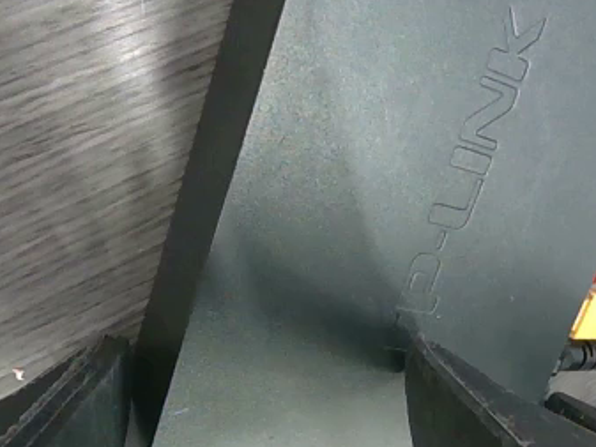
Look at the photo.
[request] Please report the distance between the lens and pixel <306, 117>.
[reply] 125mm
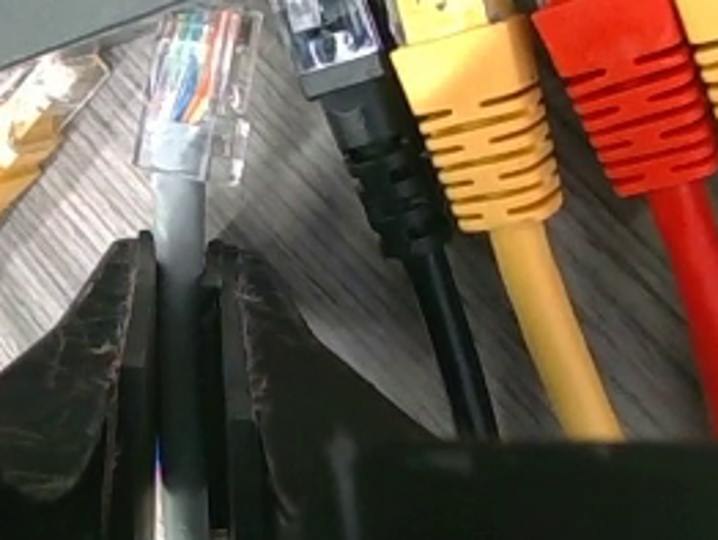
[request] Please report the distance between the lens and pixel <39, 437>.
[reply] 80mm
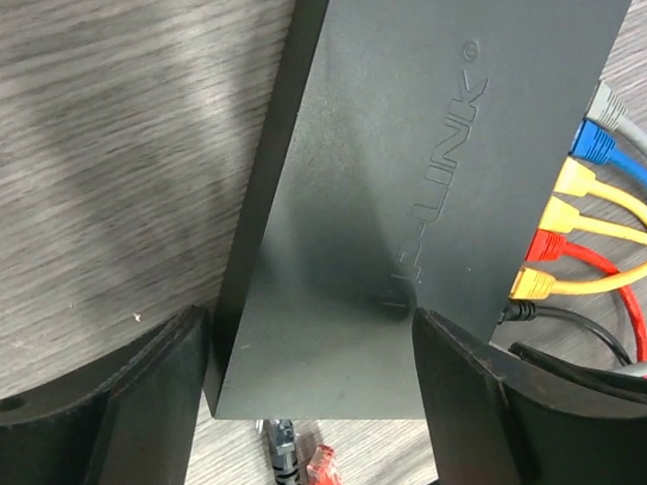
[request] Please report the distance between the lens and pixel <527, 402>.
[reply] 71mm
